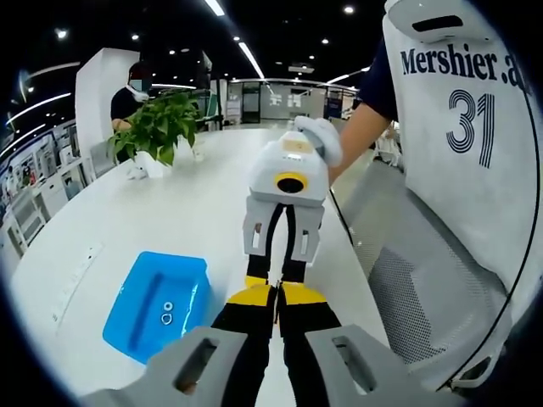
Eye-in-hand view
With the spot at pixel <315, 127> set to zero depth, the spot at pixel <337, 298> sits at 7 cm.
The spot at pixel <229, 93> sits 509 cm from the camera.
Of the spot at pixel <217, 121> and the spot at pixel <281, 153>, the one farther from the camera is the spot at pixel <217, 121>.
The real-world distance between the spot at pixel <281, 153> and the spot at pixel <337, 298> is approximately 22 cm.
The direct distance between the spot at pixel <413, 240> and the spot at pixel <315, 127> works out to 26 cm.
